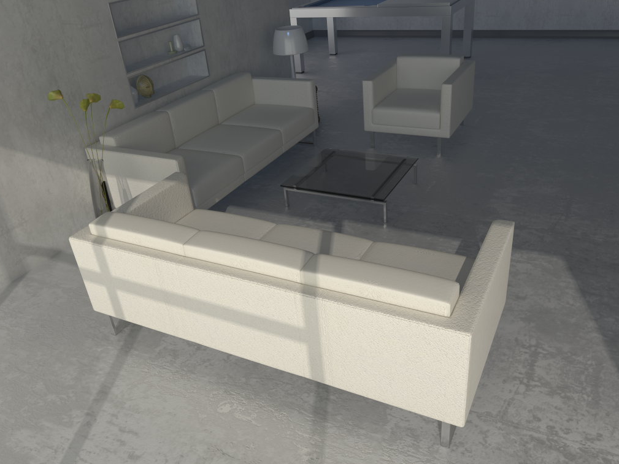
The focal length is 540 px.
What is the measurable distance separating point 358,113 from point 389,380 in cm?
409

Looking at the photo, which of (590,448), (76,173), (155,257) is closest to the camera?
(590,448)

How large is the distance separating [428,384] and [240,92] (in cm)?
351

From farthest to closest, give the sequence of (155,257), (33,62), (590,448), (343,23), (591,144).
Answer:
(343,23), (591,144), (33,62), (155,257), (590,448)

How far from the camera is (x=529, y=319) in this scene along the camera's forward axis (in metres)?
2.67

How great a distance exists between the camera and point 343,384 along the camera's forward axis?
2.15 m

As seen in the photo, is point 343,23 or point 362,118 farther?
point 343,23

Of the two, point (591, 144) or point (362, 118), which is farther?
point (362, 118)

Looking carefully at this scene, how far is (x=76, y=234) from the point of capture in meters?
2.58

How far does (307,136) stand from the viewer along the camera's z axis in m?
5.19

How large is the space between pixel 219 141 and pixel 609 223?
2738 mm

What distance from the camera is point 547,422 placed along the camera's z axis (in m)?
2.14

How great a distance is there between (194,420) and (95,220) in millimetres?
1037

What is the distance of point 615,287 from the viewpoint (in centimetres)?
283

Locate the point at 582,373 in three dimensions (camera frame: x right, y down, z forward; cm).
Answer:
(117, 61, 234)

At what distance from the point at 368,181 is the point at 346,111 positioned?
7.27 feet

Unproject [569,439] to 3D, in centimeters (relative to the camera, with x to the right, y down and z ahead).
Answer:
(99, 79, 206)

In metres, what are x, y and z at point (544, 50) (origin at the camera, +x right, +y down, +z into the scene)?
(3.15, -2.44, 7.31)

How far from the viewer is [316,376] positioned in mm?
2202

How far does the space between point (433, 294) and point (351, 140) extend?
10.9 feet

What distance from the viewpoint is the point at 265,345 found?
2260 millimetres

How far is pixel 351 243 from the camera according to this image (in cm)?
272
